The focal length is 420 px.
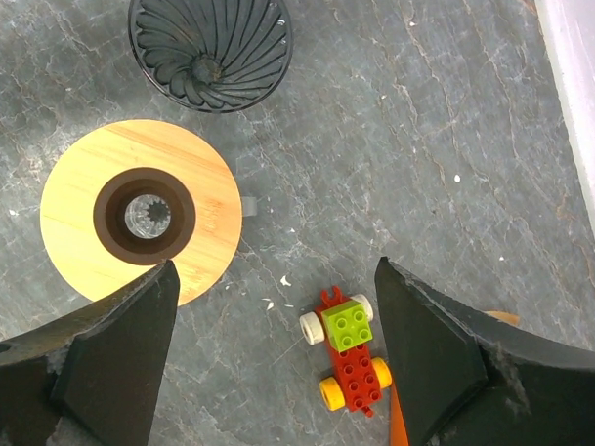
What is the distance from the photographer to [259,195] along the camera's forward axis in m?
0.374

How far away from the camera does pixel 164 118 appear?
35.0 centimetres

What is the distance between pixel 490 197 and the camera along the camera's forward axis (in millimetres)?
441

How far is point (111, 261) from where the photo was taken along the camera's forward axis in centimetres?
25.1

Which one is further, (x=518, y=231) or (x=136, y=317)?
(x=518, y=231)

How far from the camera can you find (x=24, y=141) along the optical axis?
0.321 m

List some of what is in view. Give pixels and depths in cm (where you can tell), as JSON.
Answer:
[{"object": "toy brick car", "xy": [348, 348], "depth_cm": 34.8}, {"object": "wooden ring stand", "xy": [141, 212]}]

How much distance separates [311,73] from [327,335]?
23.4 cm

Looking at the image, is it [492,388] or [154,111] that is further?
[154,111]

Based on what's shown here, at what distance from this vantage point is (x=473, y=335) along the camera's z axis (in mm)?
83

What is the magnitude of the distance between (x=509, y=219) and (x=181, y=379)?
36.1 cm

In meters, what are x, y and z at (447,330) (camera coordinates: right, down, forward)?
(0.031, 0.022, 0.088)

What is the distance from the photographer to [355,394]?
370mm

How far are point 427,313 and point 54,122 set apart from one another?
334 millimetres

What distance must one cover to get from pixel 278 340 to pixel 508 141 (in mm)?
311

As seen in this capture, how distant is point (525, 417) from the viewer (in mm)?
61

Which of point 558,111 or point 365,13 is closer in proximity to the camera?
point 365,13

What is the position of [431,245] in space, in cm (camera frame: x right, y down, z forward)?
(13.2, 2.2, 42.2)
